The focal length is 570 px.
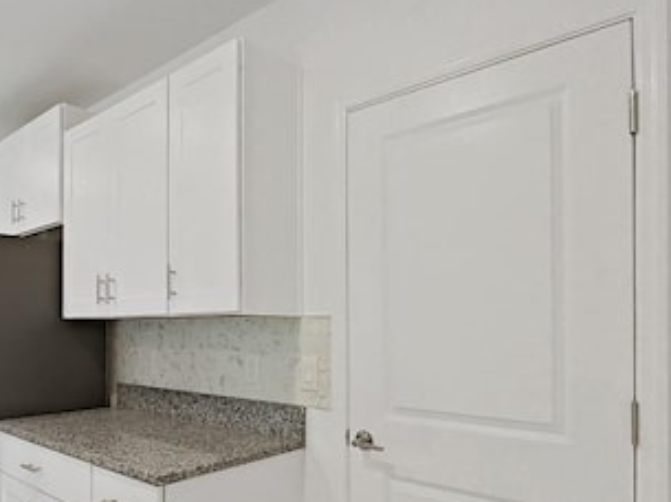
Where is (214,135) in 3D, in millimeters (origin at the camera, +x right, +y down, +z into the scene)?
(-416, -371, 1907)

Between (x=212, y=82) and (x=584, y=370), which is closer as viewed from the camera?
(x=584, y=370)

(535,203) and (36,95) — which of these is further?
(36,95)

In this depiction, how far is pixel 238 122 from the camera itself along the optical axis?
185 cm

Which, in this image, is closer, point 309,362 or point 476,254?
point 476,254

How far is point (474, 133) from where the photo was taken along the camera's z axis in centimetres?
167

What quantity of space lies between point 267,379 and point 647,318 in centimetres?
126

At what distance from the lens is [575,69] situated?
153cm

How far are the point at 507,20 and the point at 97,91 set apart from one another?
2184 millimetres

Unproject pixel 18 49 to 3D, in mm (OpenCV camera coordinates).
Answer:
(-1433, -887, 2506)

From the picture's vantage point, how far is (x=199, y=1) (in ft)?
7.38

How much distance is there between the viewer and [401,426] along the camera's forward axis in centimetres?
171

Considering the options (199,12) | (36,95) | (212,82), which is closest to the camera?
(212,82)

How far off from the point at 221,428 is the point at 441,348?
102cm

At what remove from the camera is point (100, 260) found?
2.30m

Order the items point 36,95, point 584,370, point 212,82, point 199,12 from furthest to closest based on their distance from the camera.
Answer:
point 36,95
point 199,12
point 212,82
point 584,370

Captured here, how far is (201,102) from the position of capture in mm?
1967

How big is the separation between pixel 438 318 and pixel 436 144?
503 mm

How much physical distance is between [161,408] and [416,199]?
5.09 ft

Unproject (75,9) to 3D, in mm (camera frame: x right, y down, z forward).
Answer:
(-1032, -928, 2240)

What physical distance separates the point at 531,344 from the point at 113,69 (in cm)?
230

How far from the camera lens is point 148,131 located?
214 cm

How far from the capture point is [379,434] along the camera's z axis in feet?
5.75
